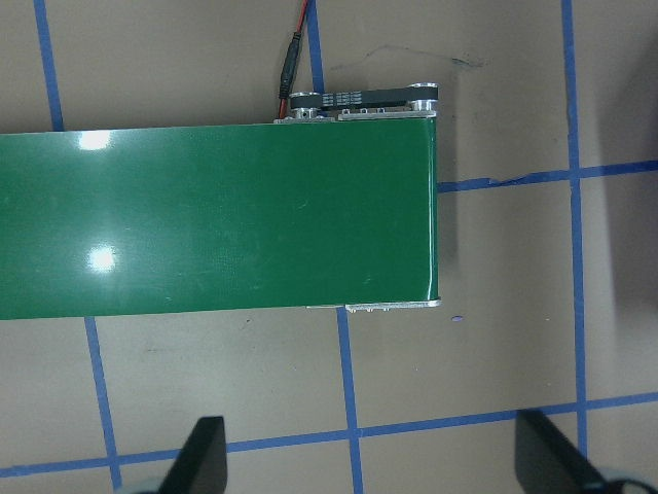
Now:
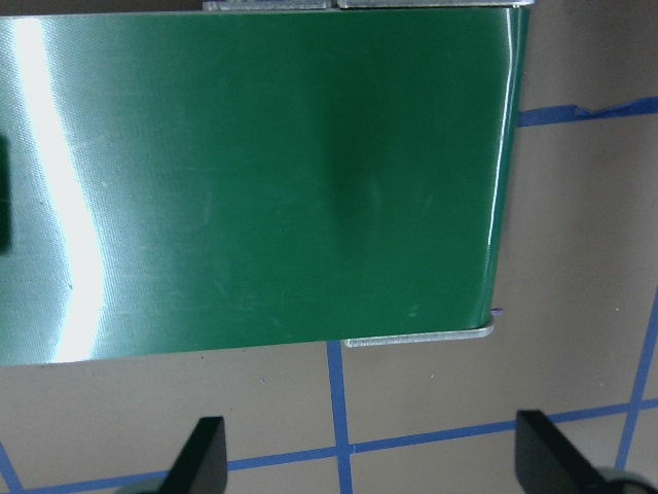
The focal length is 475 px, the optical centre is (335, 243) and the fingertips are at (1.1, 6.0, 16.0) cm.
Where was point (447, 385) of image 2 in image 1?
[429, 379]
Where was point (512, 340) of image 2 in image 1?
[473, 342]
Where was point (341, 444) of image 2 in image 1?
[352, 427]
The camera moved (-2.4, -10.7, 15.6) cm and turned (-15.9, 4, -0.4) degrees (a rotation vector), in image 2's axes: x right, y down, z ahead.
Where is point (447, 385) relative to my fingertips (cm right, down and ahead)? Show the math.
Same point in image 1: (429, 379)
Lens distortion: small
Without the rotation = (429, 379) rotated by (15.9, -4, 0.4) degrees = (391, 243)
Disparity in y = 243 - 385 = -142 px
Pixels from centre = 243 - 243 = 0 px
Depth = (focal length · move down - pixels from centre · move ahead) / disparity = (475 · (-10.7) - 0 · 15.6) / (-142) = (-5082.5 - 0) / (-142) = -5082.5 / (-142) = 35.8 cm
Right of the camera = (x - centre x) · depth / focal length = (447 - 335) · 35.8 / 475 = 8.4 cm
Down from the camera = (y - centre y) · depth / focal length = (385 - 243) · 35.8 / 475 = 10.7 cm
Offset = (right, down, depth) - fingertips = (8.4, 10.7, 35.8) - (1.1, 6.0, 16.0) = (7.3, 4.7, 19.8) cm
Would closing now pinch that exact spot? no
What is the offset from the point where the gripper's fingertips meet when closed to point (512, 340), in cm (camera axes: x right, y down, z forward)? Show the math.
Same point in image 1: (473, 342)
Lens distortion: small
Without the rotation = (473, 342) rotated by (15.9, -4, 0.4) degrees = (435, 209)
Disparity in y = 209 - 340 = -131 px
Pixels from centre = 209 - 243 = -34 px
Depth = (focal length · move down - pixels from centre · move ahead) / disparity = (475 · (-10.7) - (-34) · 15.6) / (-131) = (-5082.5 - (-530.4)) / (-131) = -4552.1 / (-131) = 34.7 cm
Right of the camera = (x - centre x) · depth / focal length = (512 - 335) · 34.7 / 475 = 12.9 cm
Down from the camera = (y - centre y) · depth / focal length = (340 - 243) · 34.7 / 475 = 7.1 cm
Offset = (right, down, depth) - fingertips = (12.9, 7.1, 34.7) - (1.1, 6.0, 16.0) = (11.8, 1.1, 18.7) cm
Would closing now pinch that exact spot? no
